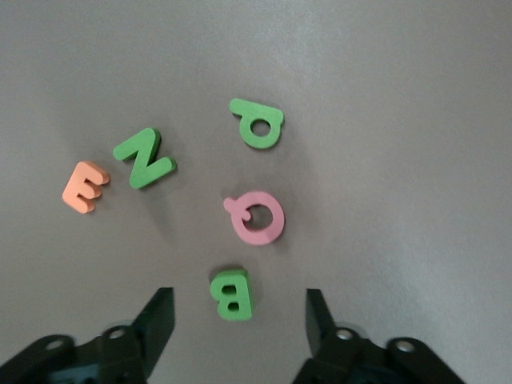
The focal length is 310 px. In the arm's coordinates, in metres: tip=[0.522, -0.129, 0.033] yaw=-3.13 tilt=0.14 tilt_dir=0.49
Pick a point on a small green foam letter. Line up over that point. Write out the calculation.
Small green foam letter: pixel (230, 287)
Going straight down, the gripper lands at: (248, 286)
Error right in the picture ~ -0.014 m
Error up in the picture ~ -0.005 m
Picture right, in the arm's axes = (cos(yaw), sin(yaw)) = (cos(-3.13), sin(-3.13)) = (-1.000, -0.012)
Picture up, in the arm's axes = (-sin(yaw), cos(yaw)) = (0.012, -1.000)
Move = error right * picture right + error up * picture up = -0.014 * (-1.000, -0.012) + (-0.005) * (0.012, -1.000) = (0.014, 0.005) m
New position = tip + move = (0.522, -0.129) + (0.014, 0.005) = (0.536, -0.124) m
Distance to move = sqrt(0.014**2 + 0.005**2) = 0.015 m
Lined up to begin with (within 0.02 m)? 0.015 < 0.02, so yes
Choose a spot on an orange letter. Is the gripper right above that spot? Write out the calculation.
Orange letter: pixel (82, 188)
Going straight down, the gripper lands at: (248, 286)
Error right in the picture ~ -0.109 m
Error up in the picture ~ 0.062 m
Picture right, in the arm's axes = (cos(yaw), sin(yaw)) = (cos(-3.13), sin(-3.13)) = (-1.000, -0.012)
Picture up, in the arm's axes = (-sin(yaw), cos(yaw)) = (0.012, -1.000)
Move = error right * picture right + error up * picture up = -0.109 * (-1.000, -0.012) + 0.062 * (0.012, -1.000) = (0.110, -0.061) m
New position = tip + move = (0.522, -0.129) + (0.110, -0.061) = (0.632, -0.190) m
Distance to move = sqrt(0.110**2 + (-0.061)**2) = 0.126 m
Lined up (within 0.02 m)? 0.126 >= 0.02, so no
